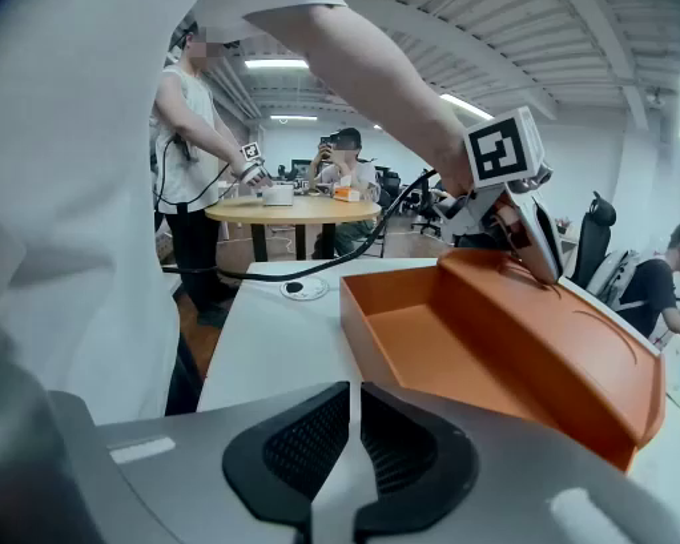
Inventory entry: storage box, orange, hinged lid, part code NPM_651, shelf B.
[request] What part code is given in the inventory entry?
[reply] NPM_651
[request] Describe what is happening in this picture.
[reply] In a bright office-like room, someone uses a hand-held gripper at the lid of an orange box on a white table, while other people stand or sit in the background.
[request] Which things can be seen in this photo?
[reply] There is an orange box, white and wooden tables, black chairs, a black cable, gripper devices with black-and-white markers, and several people.
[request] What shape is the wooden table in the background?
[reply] Round
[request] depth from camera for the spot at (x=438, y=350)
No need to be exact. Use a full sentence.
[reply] Relative to the camera, the spot at (x=438, y=350) sits at a depth of 0.19 m.
